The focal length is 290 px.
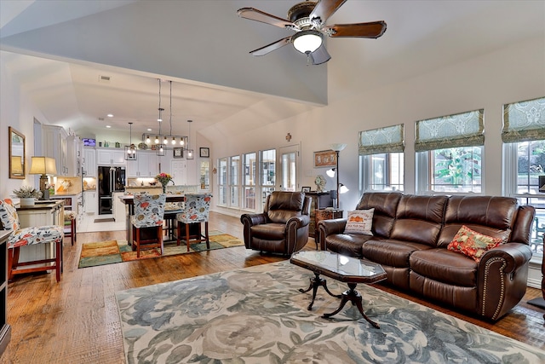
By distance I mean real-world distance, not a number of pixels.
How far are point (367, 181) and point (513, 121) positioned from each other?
7.71 feet

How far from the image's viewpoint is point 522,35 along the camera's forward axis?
3.31 metres

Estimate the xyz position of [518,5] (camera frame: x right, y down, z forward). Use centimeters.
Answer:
(265, -190, 313)

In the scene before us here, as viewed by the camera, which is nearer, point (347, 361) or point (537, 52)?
point (347, 361)

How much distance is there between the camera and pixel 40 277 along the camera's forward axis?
3619mm

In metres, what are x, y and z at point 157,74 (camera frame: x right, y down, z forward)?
(-1.65, -1.54, 4.18)

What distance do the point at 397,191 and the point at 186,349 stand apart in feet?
13.1

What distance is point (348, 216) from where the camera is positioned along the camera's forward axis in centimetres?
428

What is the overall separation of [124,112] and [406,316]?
27.2ft

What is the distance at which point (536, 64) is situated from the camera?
324 cm

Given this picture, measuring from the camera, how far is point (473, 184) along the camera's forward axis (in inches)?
155

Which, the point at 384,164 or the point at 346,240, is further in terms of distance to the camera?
the point at 384,164

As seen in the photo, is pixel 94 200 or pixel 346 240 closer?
pixel 346 240

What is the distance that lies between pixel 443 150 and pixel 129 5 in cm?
485

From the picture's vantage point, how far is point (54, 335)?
2299mm

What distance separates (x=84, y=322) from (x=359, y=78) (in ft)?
16.8

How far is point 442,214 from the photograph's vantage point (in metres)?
3.54

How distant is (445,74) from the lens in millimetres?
4105

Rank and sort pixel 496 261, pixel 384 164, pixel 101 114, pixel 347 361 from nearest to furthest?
1. pixel 347 361
2. pixel 496 261
3. pixel 384 164
4. pixel 101 114

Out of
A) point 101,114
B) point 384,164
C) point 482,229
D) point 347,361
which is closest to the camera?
point 347,361

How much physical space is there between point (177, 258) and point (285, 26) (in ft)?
11.7

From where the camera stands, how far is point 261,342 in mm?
2180

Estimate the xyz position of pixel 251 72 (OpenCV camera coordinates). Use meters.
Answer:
(-0.36, -1.89, 5.04)
